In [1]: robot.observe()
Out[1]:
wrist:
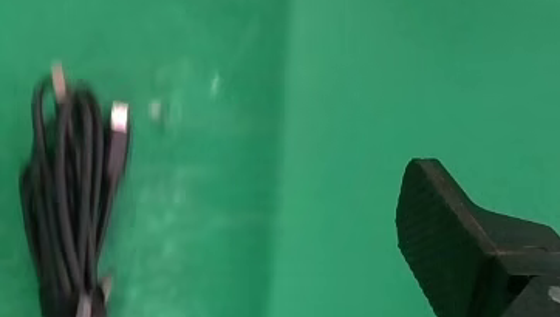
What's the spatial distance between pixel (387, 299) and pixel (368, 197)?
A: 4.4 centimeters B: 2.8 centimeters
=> A: 4.4 centimeters
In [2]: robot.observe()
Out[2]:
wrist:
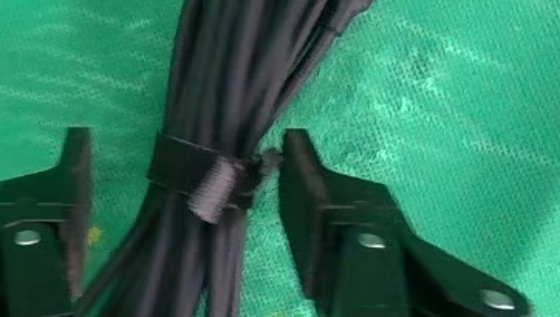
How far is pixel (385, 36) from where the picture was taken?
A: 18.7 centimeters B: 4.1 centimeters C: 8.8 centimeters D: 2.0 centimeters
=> A: 18.7 centimeters
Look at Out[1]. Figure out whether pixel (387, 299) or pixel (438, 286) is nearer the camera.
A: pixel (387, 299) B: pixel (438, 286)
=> B: pixel (438, 286)
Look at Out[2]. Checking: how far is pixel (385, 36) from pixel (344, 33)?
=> 1.2 centimeters.
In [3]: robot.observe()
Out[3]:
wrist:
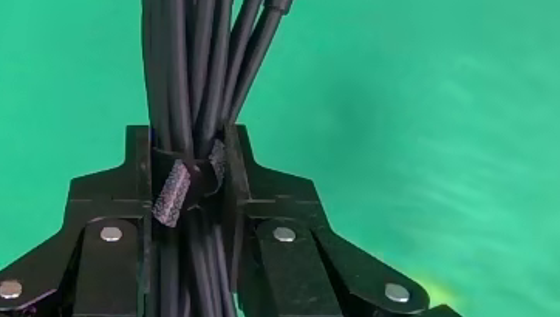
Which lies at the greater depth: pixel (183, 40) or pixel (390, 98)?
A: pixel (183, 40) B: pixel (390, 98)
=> B: pixel (390, 98)
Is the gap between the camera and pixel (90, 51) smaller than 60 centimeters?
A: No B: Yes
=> B: Yes
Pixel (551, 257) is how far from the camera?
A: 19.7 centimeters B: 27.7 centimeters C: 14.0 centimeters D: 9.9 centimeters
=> B: 27.7 centimeters
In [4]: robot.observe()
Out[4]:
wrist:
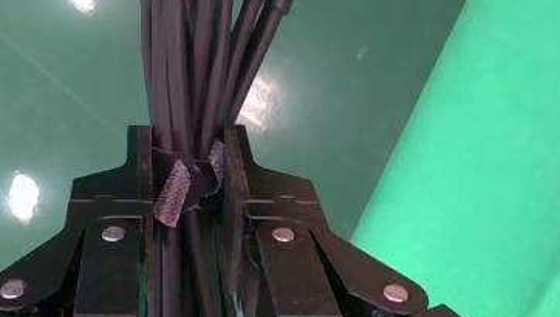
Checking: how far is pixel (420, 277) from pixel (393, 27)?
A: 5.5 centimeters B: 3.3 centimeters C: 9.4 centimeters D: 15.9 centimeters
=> D: 15.9 centimeters
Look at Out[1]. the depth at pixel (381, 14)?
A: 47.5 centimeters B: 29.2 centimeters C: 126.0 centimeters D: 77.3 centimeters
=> B: 29.2 centimeters
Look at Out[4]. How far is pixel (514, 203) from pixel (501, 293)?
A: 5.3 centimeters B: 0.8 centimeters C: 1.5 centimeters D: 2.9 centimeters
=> A: 5.3 centimeters
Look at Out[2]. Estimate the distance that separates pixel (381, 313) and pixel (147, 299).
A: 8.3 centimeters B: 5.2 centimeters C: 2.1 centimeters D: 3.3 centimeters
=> A: 8.3 centimeters
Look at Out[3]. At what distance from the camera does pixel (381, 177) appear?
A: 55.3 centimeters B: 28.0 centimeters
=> B: 28.0 centimeters
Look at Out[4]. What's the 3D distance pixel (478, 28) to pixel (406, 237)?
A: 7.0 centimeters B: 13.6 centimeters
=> B: 13.6 centimeters
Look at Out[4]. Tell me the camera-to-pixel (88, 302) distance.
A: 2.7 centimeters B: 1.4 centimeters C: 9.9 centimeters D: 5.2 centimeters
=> C: 9.9 centimeters
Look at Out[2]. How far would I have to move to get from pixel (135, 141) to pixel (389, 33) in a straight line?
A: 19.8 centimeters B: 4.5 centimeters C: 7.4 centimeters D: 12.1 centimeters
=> C: 7.4 centimeters
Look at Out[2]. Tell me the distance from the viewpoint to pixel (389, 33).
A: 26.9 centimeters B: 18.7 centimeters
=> B: 18.7 centimeters
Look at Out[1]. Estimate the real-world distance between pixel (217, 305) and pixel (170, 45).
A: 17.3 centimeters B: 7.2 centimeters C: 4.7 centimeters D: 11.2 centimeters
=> D: 11.2 centimeters
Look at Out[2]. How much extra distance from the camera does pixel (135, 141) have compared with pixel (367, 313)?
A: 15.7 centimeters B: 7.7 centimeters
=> B: 7.7 centimeters
